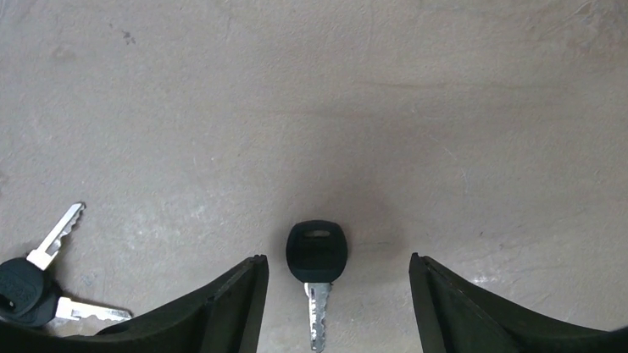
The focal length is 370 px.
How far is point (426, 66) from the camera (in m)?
0.152
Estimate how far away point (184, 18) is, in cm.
14.5
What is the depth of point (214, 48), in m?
0.148
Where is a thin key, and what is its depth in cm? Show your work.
Pixel: (41, 256)
Opposite edges: (35, 264), (80, 202)
Apparent size = sqrt((80 - 35)**2 + (264 - 202)**2) = 77 px
True size ~ 3.2 cm
Depth = focal length * true size / apparent size = 370 * 3.2 / 77 = 15.4 cm
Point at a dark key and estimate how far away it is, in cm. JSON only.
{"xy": [19, 283], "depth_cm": 15.0}
